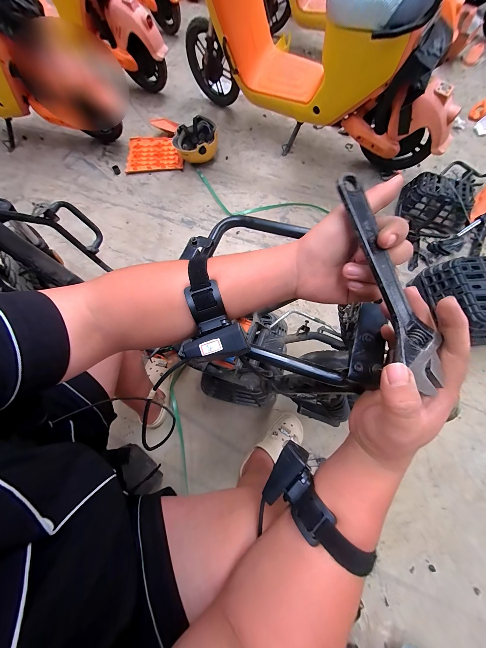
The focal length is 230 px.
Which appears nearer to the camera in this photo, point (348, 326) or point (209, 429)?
point (348, 326)

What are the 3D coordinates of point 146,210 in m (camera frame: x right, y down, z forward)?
(-0.501, -0.592, 1.184)

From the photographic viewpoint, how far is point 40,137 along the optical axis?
4.235 feet

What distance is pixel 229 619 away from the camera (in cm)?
21.7

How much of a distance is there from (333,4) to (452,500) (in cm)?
174.4

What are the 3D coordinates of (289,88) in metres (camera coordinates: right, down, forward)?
(0.257, -1.298, 1.255)

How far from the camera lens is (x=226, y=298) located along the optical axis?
9.63 inches

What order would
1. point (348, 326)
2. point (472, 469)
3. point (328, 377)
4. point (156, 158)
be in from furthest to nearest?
point (156, 158)
point (472, 469)
point (348, 326)
point (328, 377)

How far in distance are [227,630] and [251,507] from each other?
0.120 metres

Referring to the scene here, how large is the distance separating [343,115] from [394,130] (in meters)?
0.265

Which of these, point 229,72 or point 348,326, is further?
point 229,72

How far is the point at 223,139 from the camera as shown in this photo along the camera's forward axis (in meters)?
1.375

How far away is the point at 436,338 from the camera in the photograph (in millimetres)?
190

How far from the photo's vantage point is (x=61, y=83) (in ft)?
3.349

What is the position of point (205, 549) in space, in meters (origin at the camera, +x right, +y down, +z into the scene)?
(-0.048, 0.288, 0.292)

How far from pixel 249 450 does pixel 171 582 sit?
520 millimetres

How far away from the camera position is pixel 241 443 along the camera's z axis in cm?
81.2

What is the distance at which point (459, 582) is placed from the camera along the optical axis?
2.141 feet

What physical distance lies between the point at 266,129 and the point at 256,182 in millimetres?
460

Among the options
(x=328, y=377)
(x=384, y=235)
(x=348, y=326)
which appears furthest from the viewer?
(x=348, y=326)

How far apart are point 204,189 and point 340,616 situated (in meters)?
1.487

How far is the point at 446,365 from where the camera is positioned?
0.187 m

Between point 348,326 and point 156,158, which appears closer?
point 348,326
